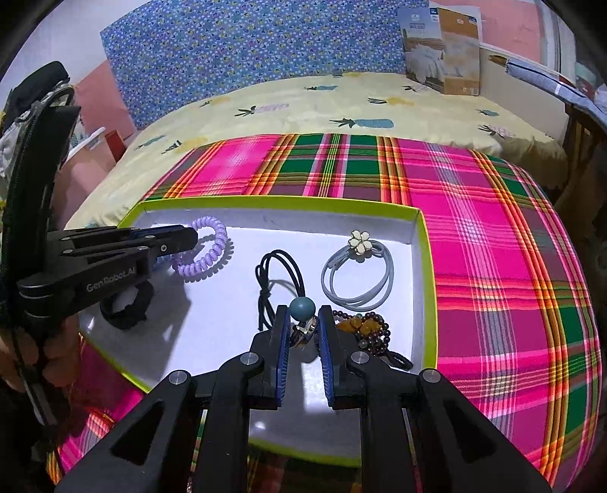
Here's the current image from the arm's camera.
Please tell me the depth of the point at (380, 70) as seen from the camera.
(A) 1.035 m (B) 0.685 m (C) 0.454 m
Answer: A
Please tell me the depth of the point at (307, 231) as seen from the camera.
(A) 0.184 m (B) 0.131 m (C) 0.093 m
Answer: A
Please tell me the depth of the point at (453, 186) as seen from the camera.
(A) 0.112 m (B) 0.386 m (C) 0.207 m
Answer: C
Please tell me the depth of the point at (242, 61) as seen from the camera.
(A) 0.650 m (B) 0.915 m (C) 0.462 m (D) 0.328 m
Answer: B
Please tell me the depth of the point at (277, 162) as seen from the camera.
(A) 0.465 m (B) 0.275 m
Answer: B
